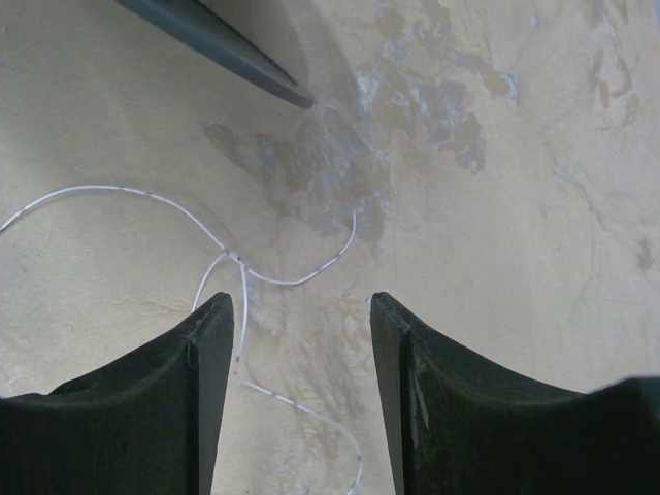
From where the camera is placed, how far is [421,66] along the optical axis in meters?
0.277

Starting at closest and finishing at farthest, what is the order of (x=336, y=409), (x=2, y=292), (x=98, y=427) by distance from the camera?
1. (x=98, y=427)
2. (x=2, y=292)
3. (x=336, y=409)

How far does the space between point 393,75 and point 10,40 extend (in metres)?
0.202

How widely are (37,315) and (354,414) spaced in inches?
7.00

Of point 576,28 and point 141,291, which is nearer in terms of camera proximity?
point 141,291

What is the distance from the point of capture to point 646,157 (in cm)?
33.4

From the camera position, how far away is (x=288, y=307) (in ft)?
0.820

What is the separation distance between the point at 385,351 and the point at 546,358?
22.3 centimetres

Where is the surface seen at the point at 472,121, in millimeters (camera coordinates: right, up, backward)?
(89, 79, -288)

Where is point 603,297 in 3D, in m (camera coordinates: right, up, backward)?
(0.191, -0.035, -0.321)

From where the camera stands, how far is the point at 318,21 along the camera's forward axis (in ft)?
0.841

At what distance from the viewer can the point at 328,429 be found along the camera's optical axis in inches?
10.11

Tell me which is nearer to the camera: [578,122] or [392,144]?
[392,144]

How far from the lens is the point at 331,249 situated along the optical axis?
0.847 ft

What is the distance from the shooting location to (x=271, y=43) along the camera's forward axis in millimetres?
248

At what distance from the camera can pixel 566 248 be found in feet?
1.020

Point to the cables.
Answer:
(99, 187)
